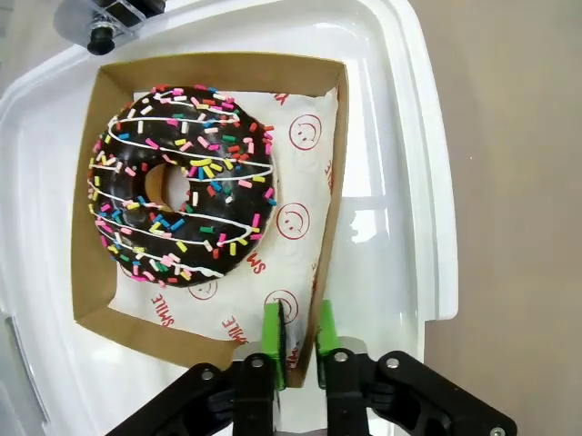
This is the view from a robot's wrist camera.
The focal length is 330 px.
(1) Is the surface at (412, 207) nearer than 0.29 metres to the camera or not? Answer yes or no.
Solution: Yes.
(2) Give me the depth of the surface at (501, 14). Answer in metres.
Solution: 0.141
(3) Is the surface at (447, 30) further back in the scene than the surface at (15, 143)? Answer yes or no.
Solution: No.
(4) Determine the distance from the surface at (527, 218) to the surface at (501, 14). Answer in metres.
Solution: 0.124
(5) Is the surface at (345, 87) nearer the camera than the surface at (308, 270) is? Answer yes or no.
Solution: Yes.
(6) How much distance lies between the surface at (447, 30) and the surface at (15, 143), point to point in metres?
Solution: 0.311
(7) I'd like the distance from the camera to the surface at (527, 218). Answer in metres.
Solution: 0.147
